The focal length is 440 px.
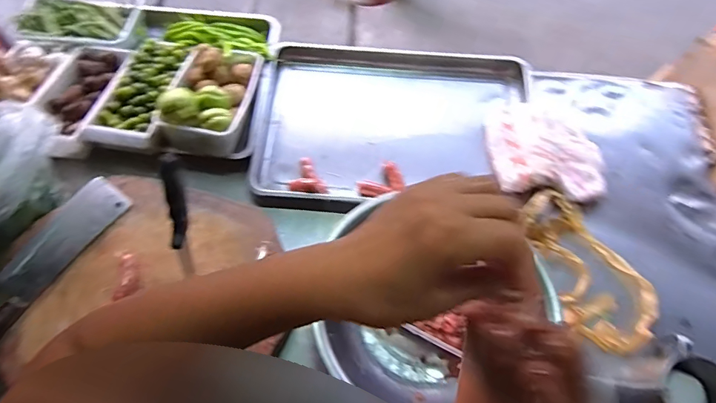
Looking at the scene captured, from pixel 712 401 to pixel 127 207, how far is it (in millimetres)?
966

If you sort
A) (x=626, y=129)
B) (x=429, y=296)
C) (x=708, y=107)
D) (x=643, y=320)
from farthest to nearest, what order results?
1. (x=708, y=107)
2. (x=626, y=129)
3. (x=643, y=320)
4. (x=429, y=296)

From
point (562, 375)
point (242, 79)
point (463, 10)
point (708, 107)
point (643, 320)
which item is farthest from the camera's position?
point (463, 10)

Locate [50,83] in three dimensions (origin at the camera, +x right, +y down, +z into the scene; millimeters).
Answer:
(-621, -237, 816)

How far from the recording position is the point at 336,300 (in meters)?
0.27

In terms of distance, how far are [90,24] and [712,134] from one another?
1875 mm

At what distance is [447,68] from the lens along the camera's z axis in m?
1.01

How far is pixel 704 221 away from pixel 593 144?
0.809 feet

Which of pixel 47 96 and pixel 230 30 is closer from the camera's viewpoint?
pixel 47 96

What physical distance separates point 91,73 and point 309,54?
0.47 meters

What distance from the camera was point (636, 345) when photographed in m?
0.78

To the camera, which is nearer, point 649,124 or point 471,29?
point 649,124

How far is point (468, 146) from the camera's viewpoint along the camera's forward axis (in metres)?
0.94

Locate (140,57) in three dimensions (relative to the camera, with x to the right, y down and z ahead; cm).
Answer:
(-45.4, -29.9, 85.6)

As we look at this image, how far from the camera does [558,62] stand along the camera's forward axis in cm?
215.3

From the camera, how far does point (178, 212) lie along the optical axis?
1.666ft

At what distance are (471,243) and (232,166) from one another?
2.329 ft

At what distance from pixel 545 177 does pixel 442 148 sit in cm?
20.7

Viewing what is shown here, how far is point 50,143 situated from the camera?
2.209ft

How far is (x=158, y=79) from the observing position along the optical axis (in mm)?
848

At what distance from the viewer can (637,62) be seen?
6.418ft

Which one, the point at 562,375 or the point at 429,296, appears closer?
the point at 429,296

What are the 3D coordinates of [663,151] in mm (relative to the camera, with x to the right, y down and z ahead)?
(648, -110, 986)
